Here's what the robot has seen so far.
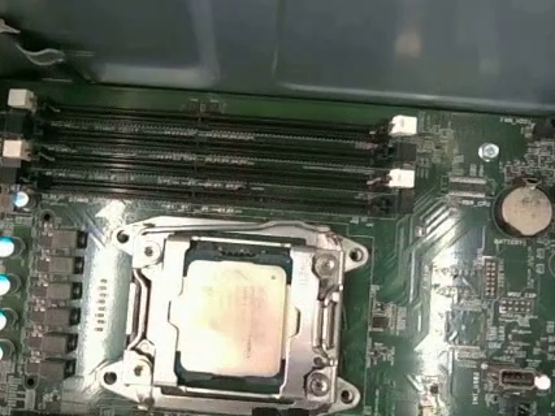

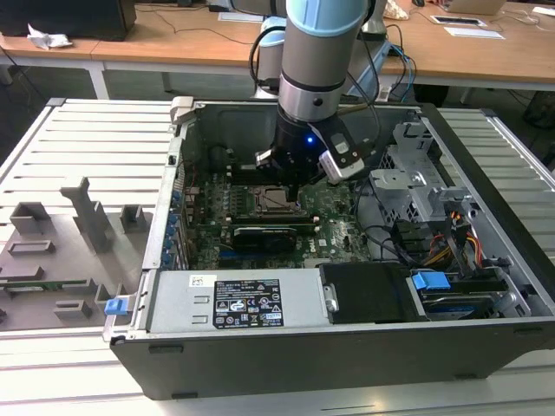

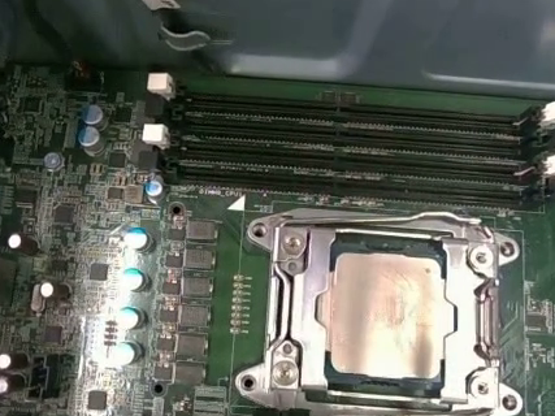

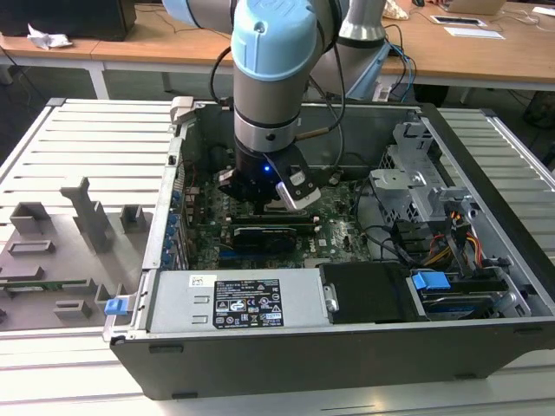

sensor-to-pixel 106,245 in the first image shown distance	20 cm.
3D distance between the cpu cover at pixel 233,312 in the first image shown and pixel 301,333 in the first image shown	3 cm.
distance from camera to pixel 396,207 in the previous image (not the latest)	20 cm.
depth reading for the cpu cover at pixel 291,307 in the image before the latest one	18 cm.
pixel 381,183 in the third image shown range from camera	20 cm.
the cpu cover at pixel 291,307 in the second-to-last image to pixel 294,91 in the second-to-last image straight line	9 cm.
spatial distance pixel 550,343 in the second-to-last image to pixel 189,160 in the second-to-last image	15 cm.
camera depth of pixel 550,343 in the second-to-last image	19 cm.
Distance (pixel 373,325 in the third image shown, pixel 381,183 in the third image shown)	5 cm.
